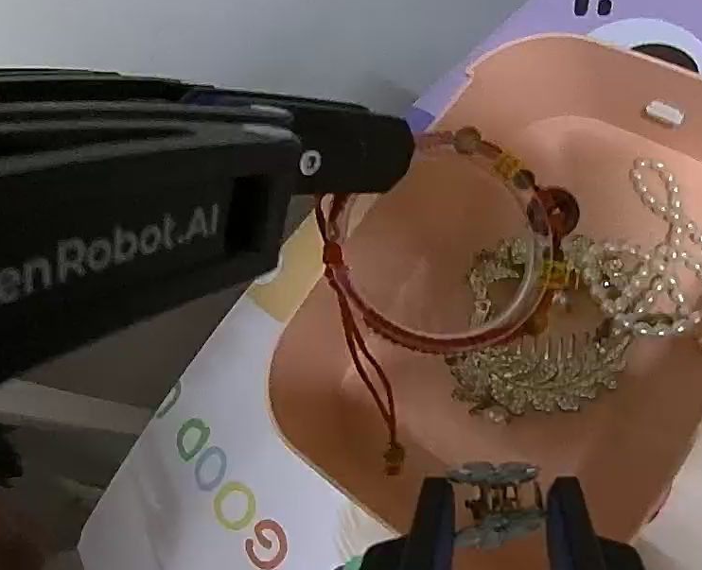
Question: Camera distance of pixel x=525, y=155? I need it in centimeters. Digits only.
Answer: 22.7

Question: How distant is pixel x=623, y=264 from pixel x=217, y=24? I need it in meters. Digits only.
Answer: 0.603

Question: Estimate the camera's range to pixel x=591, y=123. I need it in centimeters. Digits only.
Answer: 21.9

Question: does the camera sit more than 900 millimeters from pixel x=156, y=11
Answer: no

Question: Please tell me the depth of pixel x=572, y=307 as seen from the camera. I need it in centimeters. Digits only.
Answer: 18.5

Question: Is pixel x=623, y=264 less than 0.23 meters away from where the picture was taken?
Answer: yes

